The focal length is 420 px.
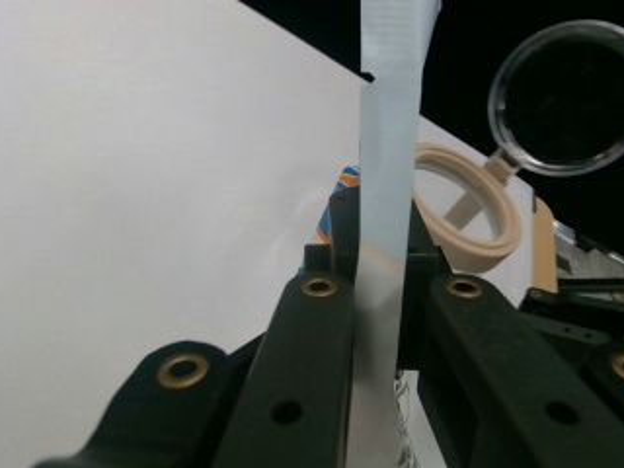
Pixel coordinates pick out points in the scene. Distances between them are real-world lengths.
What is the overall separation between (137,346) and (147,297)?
2.7cm

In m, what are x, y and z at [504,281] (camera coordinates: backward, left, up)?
(-0.343, -0.161, -0.040)

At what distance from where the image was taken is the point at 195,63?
1.179ft

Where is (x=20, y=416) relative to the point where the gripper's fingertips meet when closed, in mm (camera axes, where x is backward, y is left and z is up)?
(-62, 133, -66)

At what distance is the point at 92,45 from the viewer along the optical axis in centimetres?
32.4

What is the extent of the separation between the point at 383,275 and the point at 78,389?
0.541 feet

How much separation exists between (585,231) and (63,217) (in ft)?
5.420

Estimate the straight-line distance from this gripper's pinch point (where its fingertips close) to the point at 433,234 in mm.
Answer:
92

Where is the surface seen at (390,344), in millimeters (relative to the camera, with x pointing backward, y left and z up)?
(-83, -16, -22)

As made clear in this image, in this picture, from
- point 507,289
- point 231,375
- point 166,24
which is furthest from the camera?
point 166,24

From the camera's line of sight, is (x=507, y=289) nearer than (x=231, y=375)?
No

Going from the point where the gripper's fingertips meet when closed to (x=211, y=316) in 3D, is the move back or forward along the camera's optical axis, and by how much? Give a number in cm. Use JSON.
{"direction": "forward", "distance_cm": 11.7}

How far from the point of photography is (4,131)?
251mm

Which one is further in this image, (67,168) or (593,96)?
(67,168)

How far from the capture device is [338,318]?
0.229ft

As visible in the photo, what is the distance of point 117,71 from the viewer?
318 mm

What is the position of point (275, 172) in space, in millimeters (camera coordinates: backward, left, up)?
(-316, 26, 46)

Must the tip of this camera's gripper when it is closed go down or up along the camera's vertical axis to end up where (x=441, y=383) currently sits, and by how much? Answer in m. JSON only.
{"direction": "down", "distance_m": 0.020}

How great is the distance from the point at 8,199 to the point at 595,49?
0.319 metres

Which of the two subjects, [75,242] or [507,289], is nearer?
[75,242]

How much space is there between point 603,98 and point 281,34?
32.9 centimetres

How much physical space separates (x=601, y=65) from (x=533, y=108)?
38 millimetres

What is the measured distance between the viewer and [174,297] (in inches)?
8.96

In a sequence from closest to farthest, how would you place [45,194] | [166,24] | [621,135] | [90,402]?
1. [90,402]
2. [621,135]
3. [45,194]
4. [166,24]

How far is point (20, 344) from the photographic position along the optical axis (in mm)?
189

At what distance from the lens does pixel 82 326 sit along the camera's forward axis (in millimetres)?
202

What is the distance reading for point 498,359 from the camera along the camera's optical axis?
5.8 centimetres
